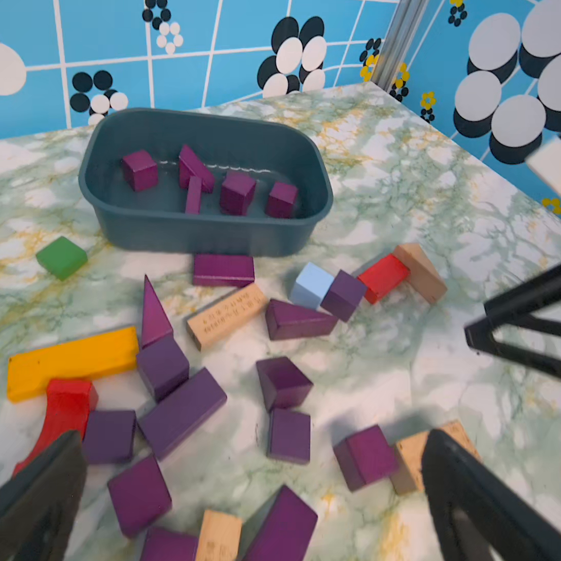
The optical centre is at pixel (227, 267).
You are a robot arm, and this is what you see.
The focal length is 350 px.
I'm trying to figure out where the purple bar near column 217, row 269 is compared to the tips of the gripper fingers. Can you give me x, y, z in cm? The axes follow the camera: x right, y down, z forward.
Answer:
(-2.8, -3.4, 24.4)
